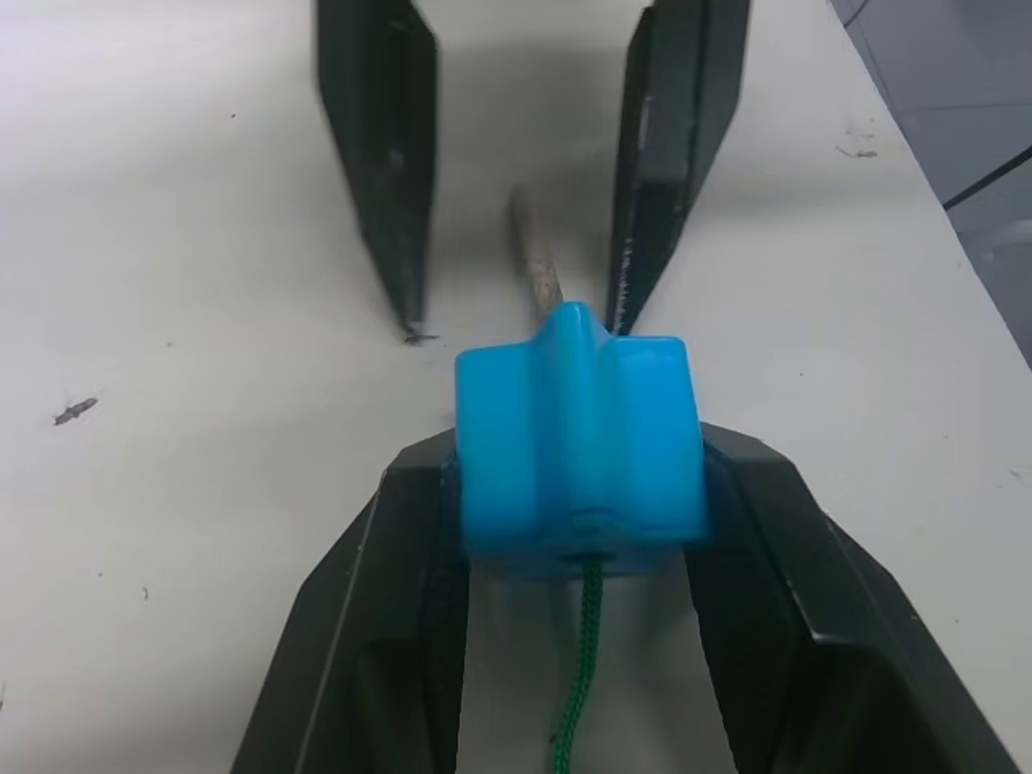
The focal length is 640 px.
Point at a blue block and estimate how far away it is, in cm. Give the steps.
Location: (578, 434)
Edges: (572, 303), (585, 553)
Apparent span = sqrt((585 - 572)^2 + (553 - 303)^2) = 250 px
Real span ≈ 3.0 cm
Depth = focal length * real span / apparent span = 640 * 3.0 / 250 = 7.7 cm
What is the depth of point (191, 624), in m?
0.096
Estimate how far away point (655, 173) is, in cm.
9.7
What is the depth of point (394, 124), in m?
0.102
